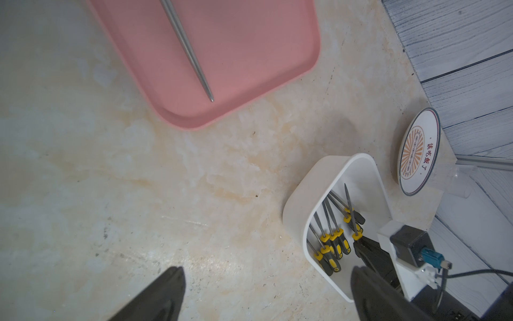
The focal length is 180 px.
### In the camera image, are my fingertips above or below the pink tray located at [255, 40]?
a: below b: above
a

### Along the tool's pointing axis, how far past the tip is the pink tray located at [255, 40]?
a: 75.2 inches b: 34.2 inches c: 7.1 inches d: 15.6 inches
c

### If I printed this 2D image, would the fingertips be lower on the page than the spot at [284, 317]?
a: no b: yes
a

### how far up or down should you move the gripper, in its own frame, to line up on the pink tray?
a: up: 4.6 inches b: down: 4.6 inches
a

